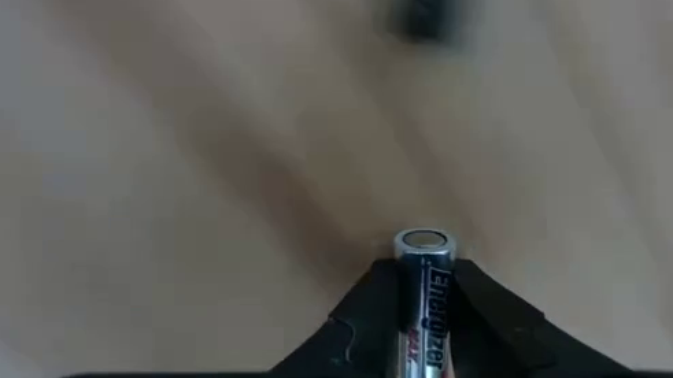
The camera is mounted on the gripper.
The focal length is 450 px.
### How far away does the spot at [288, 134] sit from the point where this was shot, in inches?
4.1

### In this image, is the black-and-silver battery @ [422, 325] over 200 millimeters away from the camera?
no

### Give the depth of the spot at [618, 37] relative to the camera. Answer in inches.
3.7

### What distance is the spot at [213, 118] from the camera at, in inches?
4.1

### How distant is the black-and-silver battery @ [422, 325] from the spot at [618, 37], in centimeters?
7.7

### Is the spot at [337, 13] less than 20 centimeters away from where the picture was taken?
yes

